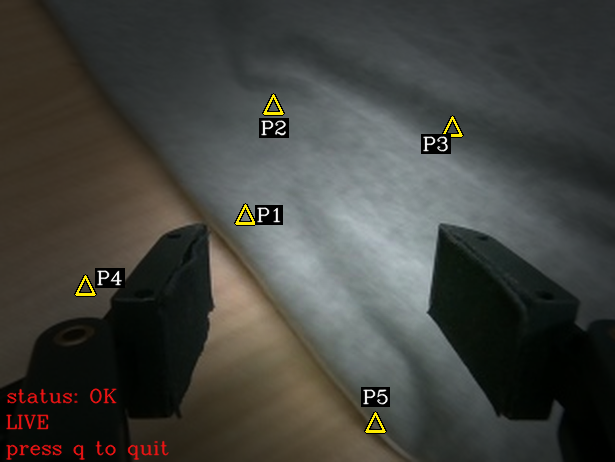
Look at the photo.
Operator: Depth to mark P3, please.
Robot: 18.0 cm or so.
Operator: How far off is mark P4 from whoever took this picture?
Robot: About 12.8 cm.
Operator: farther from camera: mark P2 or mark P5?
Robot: That would be mark P2.
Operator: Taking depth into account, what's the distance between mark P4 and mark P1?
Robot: Straight line: 5.7 cm.
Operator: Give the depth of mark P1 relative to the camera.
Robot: 14.8 cm from the camera.
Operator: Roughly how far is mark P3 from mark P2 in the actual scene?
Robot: Best guess: 7.6 cm.
